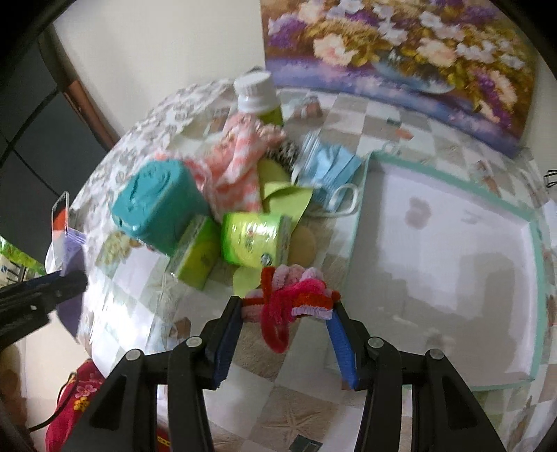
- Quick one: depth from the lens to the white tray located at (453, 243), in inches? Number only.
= 7.2
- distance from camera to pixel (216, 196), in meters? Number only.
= 0.213
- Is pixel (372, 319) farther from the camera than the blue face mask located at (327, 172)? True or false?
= false
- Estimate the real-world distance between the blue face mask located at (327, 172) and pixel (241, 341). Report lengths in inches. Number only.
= 7.6
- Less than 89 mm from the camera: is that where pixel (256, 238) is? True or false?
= false
